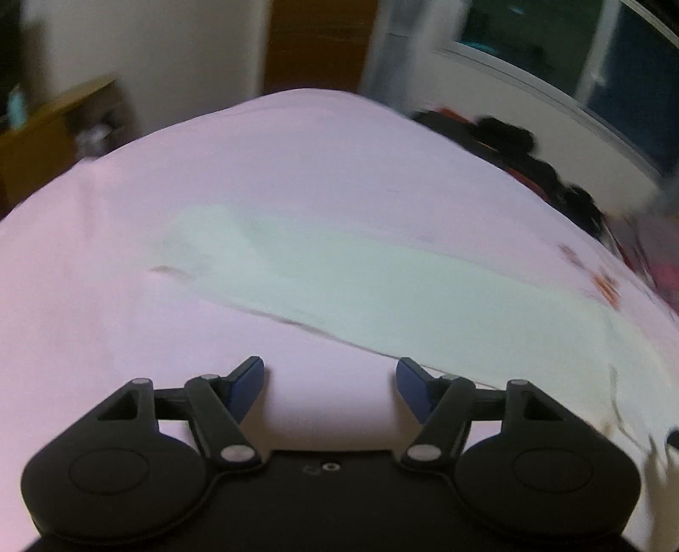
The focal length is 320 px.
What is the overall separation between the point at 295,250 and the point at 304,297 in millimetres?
41

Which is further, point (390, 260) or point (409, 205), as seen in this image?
point (409, 205)

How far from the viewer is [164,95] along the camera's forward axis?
1480 mm

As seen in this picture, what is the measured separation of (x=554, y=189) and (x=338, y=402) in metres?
1.241

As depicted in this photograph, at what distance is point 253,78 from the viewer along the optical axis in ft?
6.377

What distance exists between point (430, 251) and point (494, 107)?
1.694 meters

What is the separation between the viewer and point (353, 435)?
0.156 meters

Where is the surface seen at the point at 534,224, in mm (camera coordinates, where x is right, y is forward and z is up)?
(260, 342, 81)

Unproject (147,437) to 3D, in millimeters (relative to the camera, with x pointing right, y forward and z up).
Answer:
(-43, 58, -35)

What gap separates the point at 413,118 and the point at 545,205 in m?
0.664

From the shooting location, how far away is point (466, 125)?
110.2 cm

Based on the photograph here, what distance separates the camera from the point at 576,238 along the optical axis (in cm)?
35.7

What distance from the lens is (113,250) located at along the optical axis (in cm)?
18.6

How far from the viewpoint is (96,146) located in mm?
954

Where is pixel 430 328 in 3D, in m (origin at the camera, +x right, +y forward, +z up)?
(0.067, 0.211, -0.029)

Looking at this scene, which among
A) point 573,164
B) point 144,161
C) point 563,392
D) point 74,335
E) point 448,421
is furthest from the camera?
point 573,164

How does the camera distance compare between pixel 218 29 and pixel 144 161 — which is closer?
pixel 144 161

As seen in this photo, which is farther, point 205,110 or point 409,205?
point 205,110

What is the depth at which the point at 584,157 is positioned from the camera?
1249mm

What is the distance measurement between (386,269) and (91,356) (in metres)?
0.213

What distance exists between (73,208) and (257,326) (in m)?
0.201

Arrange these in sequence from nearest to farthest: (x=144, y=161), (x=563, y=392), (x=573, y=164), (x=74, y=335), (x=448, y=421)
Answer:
(x=448, y=421)
(x=74, y=335)
(x=563, y=392)
(x=144, y=161)
(x=573, y=164)

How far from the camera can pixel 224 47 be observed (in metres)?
1.587
